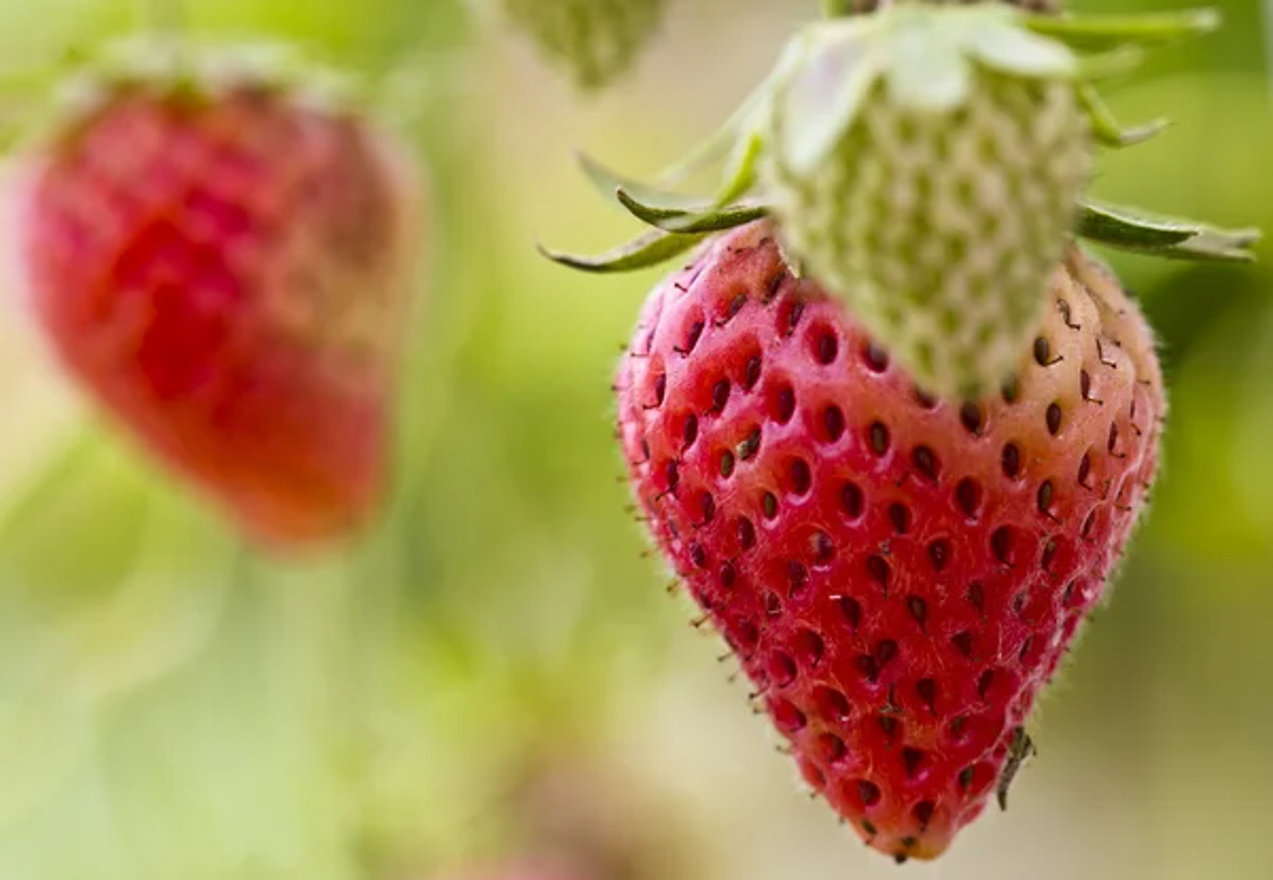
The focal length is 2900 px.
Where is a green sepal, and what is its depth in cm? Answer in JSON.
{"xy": [1163, 236], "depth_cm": 17.3}
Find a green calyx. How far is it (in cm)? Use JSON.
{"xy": [202, 73], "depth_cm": 26.6}
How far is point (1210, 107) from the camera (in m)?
0.314
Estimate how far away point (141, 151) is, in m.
0.262
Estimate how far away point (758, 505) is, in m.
0.180
